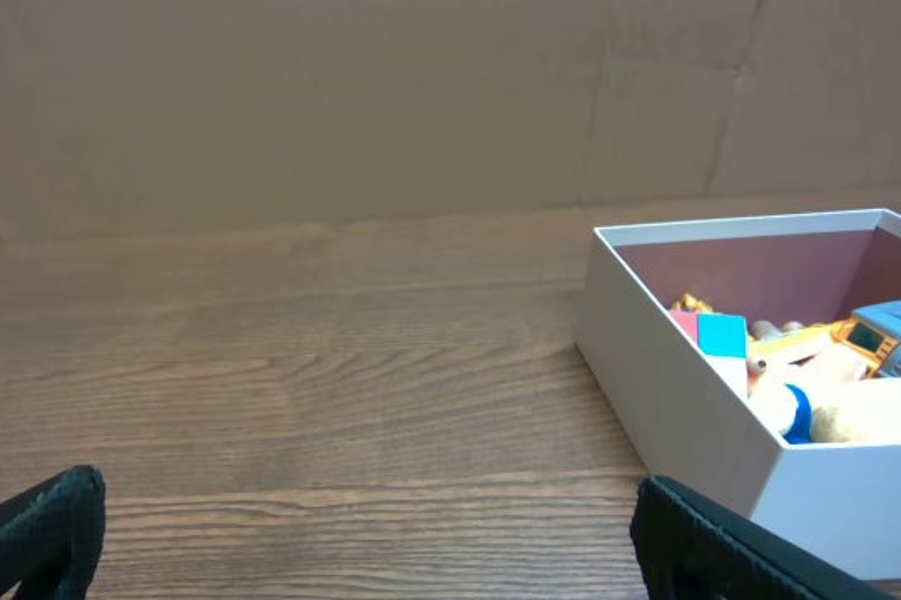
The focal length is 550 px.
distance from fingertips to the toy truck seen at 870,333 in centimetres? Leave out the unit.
33.4
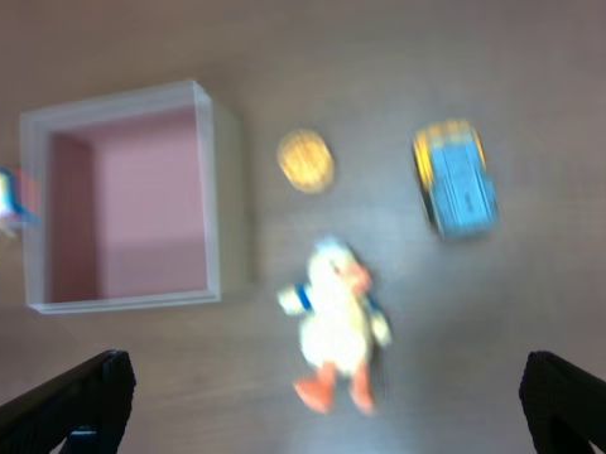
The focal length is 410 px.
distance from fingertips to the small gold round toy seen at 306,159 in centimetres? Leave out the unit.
33.0
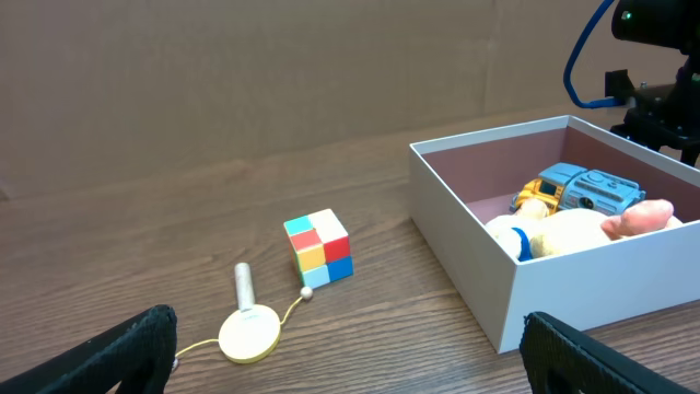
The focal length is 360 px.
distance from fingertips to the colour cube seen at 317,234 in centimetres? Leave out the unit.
23.1
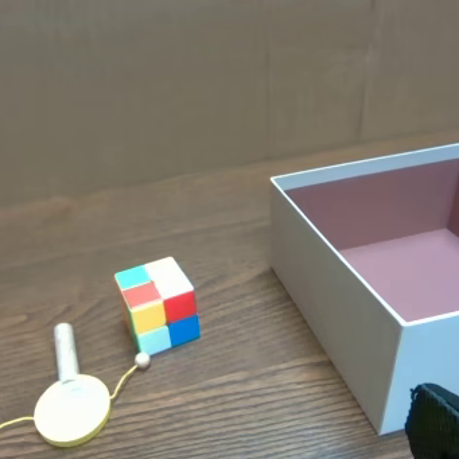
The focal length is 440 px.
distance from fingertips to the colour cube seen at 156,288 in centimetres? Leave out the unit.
23.1
